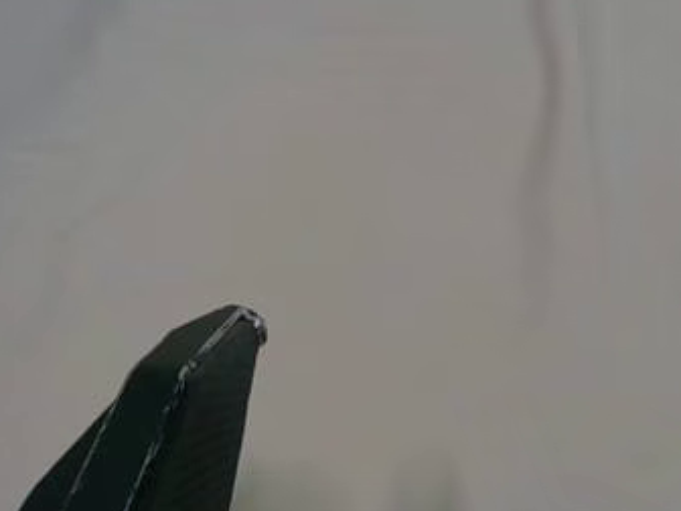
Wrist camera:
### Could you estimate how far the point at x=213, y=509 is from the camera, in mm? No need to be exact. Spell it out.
ninety-two millimetres

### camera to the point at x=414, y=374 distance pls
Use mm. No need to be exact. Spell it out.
three hundred eighty-six millimetres

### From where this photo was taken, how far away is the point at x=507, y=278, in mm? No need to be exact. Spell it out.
three hundred ninety-eight millimetres

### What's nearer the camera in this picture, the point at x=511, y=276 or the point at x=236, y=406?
the point at x=236, y=406

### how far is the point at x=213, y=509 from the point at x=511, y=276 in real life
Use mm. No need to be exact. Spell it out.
three hundred twenty-one millimetres

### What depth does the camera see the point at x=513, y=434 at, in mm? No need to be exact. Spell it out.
three hundred sixty-seven millimetres

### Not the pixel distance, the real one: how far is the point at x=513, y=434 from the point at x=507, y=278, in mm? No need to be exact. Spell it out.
seventy-six millimetres

